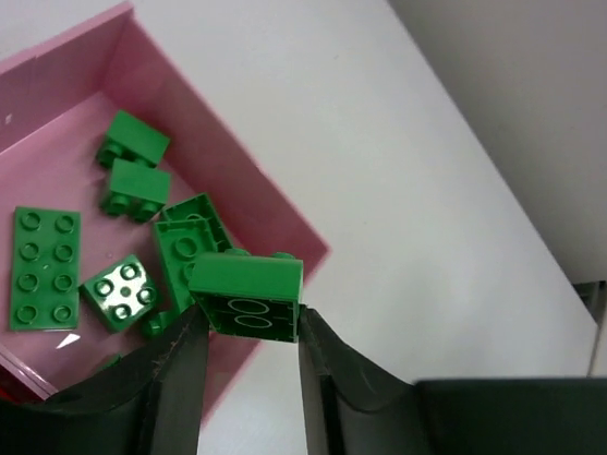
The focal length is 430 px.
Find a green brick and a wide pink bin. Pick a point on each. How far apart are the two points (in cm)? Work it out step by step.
Green brick: at (247, 292), depth: about 11.8 cm
Wide pink bin: at (29, 56), depth: about 17.6 cm
Gap in the image plane: about 13.3 cm
Depth gap = 17.6 - 11.8 = 5.8 cm
Straight-line distance = sqrt(gap in the image plane^2 + depth gap^2) = sqrt(13.3^2 + 5.8^2) = 14.5 cm
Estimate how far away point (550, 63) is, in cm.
45.6
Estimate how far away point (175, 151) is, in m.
0.26
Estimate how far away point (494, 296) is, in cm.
45.9
